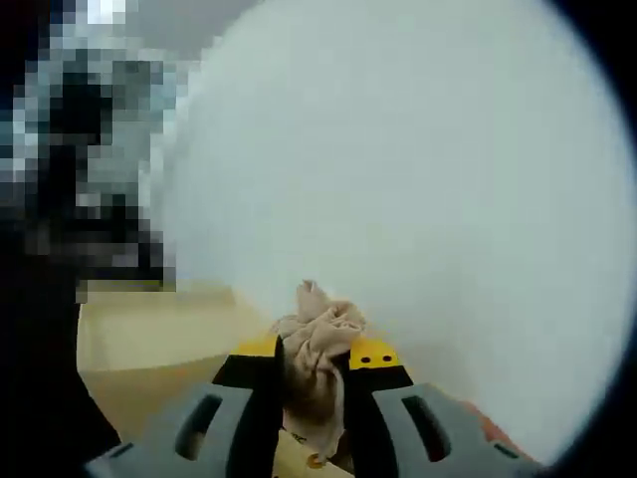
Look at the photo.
1. So how far is the spot at (273, 100) from the spot at (419, 165)?
[1] 3.7 inches
[2] 2.2 inches
[3] 10.5 inches
[4] 6.2 inches
[3]
2. Give an estimate of the distance between the spot at (370, 237) and the spot at (328, 208).
[1] 2.1 inches
[2] 1.1 inches
[1]
3. i need the depth for the spot at (370, 237)
[1] 23.9 inches
[2] 12.9 inches
[3] 7.0 inches
[3]
4. Work out which of the spot at (273, 100) and the spot at (462, 161) is closer to the camera.
[1] the spot at (273, 100)
[2] the spot at (462, 161)
[2]
5. How far is the spot at (462, 161) located from the spot at (216, 288)?
[1] 6.8 inches
[2] 3.6 inches
[3] 1.9 inches
[4] 12.8 inches
[4]
6. Work out which of the spot at (419, 165) and the spot at (328, 208) is closer to the camera.
[1] the spot at (328, 208)
[2] the spot at (419, 165)
[2]
